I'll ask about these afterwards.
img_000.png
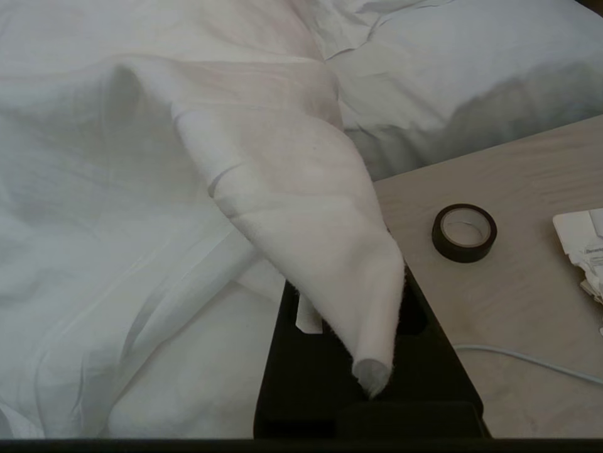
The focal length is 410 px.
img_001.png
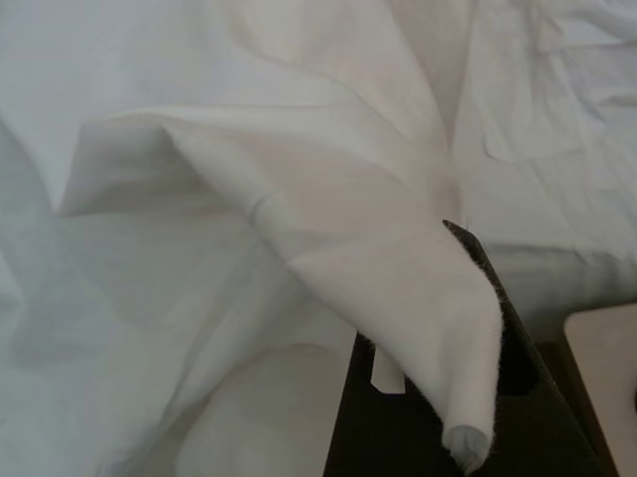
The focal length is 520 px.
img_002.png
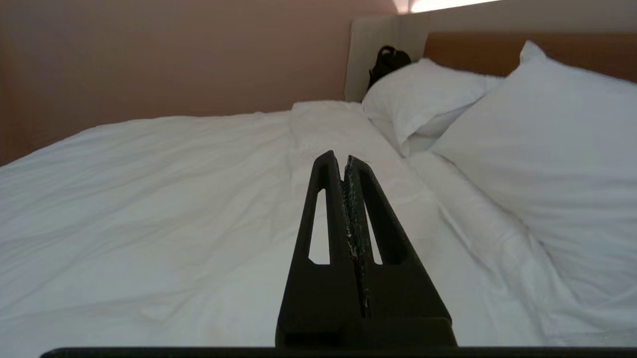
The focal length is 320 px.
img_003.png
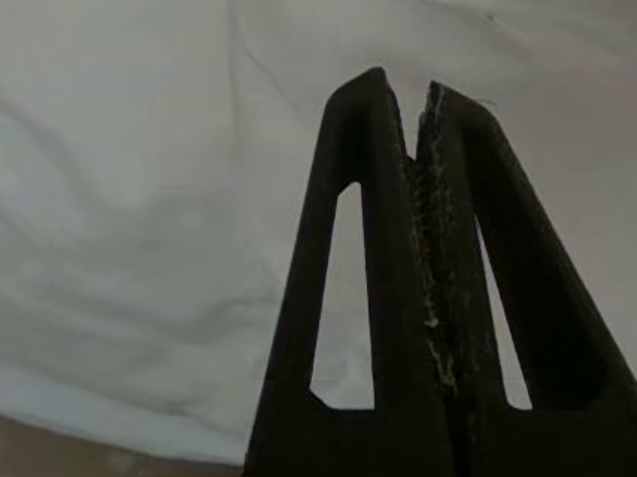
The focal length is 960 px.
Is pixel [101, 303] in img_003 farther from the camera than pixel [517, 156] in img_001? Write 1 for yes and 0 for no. 0
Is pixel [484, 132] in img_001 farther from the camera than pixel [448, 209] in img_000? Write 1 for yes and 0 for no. 1
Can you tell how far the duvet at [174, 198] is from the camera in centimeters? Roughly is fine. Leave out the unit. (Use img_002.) 93
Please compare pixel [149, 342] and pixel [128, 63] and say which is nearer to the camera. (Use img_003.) pixel [128, 63]
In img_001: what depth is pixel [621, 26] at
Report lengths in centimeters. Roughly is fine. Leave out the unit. 43
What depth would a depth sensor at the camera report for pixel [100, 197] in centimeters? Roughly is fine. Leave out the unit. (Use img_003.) 34
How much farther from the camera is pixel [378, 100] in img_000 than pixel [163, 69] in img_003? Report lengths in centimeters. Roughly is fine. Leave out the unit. 12
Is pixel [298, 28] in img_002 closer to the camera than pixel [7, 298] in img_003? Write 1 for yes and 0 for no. 0
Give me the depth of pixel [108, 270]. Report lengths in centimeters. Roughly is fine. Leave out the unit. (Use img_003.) 36
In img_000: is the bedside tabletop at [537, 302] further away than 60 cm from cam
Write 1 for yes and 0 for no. 0
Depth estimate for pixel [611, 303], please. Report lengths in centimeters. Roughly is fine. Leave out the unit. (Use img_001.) 50
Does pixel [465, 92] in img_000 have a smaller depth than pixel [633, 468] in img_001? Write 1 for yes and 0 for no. 0
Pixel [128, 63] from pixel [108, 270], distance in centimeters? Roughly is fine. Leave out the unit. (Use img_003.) 8
